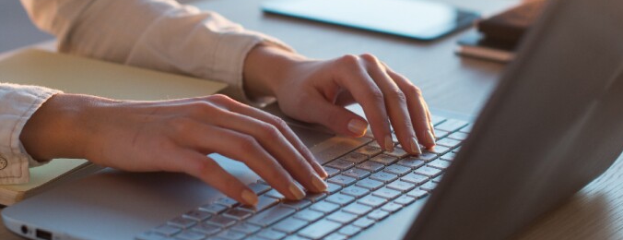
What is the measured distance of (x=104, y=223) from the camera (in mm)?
717

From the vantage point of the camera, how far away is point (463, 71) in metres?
1.27

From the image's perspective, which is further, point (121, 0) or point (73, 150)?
point (121, 0)

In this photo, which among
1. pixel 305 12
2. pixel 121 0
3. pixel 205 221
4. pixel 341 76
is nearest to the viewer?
pixel 205 221

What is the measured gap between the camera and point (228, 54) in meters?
1.15

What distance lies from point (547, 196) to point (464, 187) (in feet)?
0.72

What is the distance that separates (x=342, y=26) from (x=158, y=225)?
788 mm

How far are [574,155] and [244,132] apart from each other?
27 cm

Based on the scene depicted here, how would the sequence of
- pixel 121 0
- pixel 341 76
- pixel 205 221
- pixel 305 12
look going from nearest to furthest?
pixel 205 221
pixel 341 76
pixel 121 0
pixel 305 12

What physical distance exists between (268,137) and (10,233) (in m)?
0.22

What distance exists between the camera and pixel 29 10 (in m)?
1.31

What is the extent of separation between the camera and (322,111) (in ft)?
3.20

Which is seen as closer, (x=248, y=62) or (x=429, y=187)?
(x=429, y=187)

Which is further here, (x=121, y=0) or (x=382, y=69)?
(x=121, y=0)

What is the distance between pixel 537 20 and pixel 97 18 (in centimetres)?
81

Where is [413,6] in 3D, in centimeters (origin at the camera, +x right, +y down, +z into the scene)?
(16, -18, 157)

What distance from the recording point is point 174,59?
1181mm

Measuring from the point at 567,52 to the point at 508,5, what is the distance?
1056 mm

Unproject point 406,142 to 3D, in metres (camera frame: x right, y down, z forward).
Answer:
(0.09, 0.02, 0.90)

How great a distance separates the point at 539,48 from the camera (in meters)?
0.56

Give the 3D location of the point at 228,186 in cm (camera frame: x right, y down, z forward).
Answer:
(-6, 5, 75)

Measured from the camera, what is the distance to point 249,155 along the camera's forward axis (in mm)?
781

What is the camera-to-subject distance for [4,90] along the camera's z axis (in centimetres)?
86
